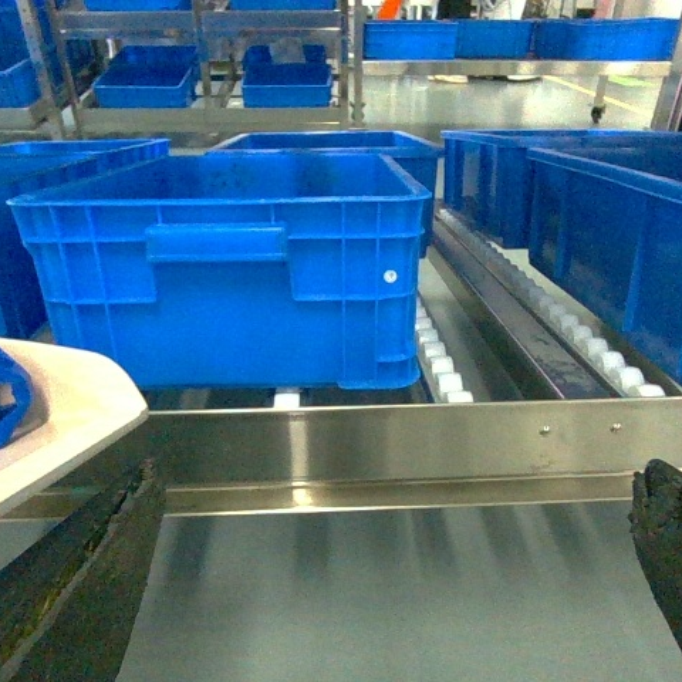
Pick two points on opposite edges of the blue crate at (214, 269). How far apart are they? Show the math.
Actual size ~ 29.6 cm
Opposite edges: (37, 268), (416, 271)
Size in the image = sqrt((416 - 37)**2 + (271 - 268)**2) = 379 px
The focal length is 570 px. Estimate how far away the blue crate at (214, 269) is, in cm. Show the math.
Depth = focal length * actual size / size in the image = 570 * 29.6 / 379 = 44.5 cm
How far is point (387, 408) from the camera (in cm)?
42.6
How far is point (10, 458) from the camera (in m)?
0.266
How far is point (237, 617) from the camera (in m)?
0.685
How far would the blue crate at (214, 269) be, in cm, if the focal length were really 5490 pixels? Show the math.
Depth = focal length * actual size / size in the image = 5490 * 29.6 / 379 = 428.8 cm
